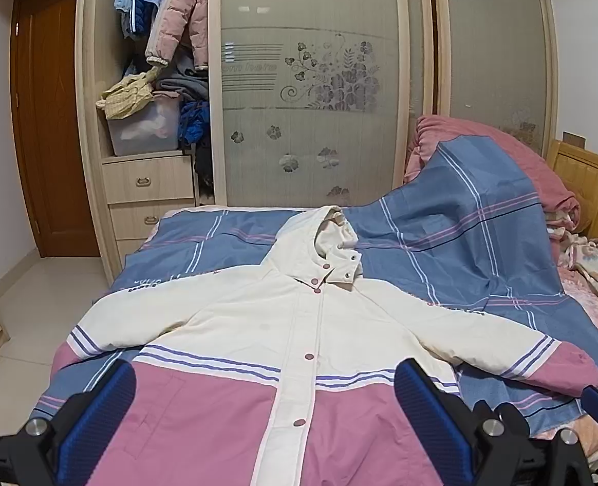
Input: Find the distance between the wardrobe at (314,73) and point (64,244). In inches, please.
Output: 74.0
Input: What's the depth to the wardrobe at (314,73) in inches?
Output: 44.4
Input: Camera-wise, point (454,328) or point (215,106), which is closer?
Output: point (454,328)
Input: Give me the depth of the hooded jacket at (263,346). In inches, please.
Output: 19.8
